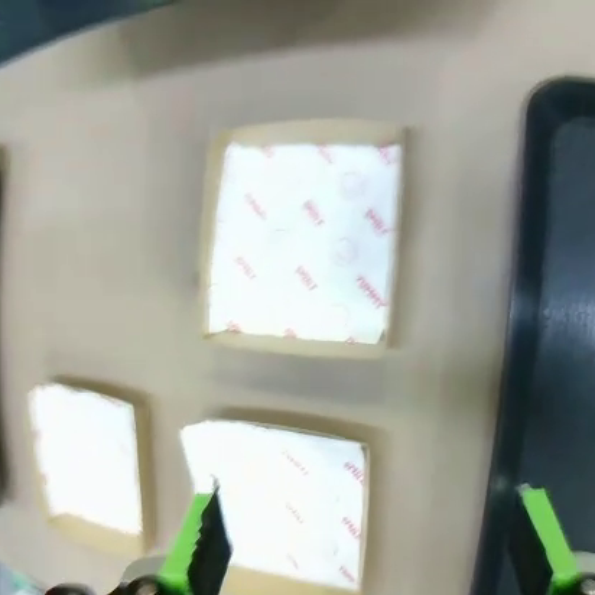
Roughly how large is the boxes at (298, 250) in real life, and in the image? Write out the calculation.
Physical size ~ 16.2 cm
Edges: (291, 352), (309, 120)
Size in the image = sqrt((309 - 291)**2 + (352 - 120)**2) = 233 px
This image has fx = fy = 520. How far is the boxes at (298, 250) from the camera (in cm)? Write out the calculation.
Distance from the camera = focal length * physical size / size in the image = 520 * 16.2 / 233 = 36.2 cm
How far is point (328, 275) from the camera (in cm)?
34.6
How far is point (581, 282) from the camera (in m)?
0.30
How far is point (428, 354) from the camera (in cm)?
33.5
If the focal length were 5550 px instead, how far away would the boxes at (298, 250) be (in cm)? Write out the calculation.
Distance from the camera = focal length * physical size / size in the image = 5550 * 16.2 / 233 = 385.9 cm
